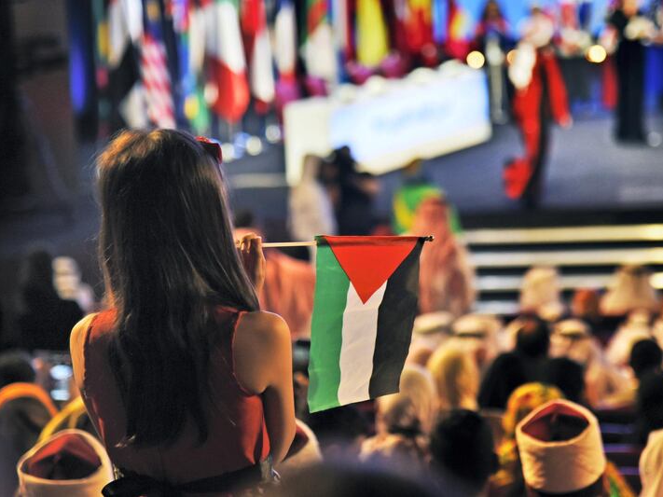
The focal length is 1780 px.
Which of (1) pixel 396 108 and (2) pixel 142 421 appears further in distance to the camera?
(1) pixel 396 108

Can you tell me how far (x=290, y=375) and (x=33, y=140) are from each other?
12.6m

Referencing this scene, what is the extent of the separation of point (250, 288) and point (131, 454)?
0.34 meters

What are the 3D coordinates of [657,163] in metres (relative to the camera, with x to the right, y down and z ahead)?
(3.36, -0.87, 18.35)

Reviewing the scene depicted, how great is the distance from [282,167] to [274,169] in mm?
117

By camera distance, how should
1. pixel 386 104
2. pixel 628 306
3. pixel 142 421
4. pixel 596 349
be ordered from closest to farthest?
pixel 142 421, pixel 596 349, pixel 628 306, pixel 386 104

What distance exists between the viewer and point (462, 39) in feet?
71.7

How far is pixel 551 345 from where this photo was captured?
9.13 metres

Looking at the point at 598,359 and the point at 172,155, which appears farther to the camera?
the point at 598,359

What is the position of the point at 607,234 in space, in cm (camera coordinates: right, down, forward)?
(253, -13, 1635)

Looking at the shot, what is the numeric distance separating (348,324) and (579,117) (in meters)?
19.7

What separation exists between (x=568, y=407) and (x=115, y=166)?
1863mm

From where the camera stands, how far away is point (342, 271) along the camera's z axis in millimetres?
3461

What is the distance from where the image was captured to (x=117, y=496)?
9.70ft

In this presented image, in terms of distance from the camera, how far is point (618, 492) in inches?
190

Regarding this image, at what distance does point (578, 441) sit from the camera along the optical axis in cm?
437

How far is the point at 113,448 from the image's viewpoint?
9.97 feet

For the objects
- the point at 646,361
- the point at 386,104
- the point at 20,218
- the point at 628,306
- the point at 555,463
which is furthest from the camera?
the point at 386,104

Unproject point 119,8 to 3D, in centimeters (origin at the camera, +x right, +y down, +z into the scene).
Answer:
(-202, -229, 1707)

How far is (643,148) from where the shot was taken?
63.7 ft

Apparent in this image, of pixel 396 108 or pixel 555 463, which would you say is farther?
pixel 396 108

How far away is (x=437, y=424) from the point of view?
4.79 m

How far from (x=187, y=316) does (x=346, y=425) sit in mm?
2563
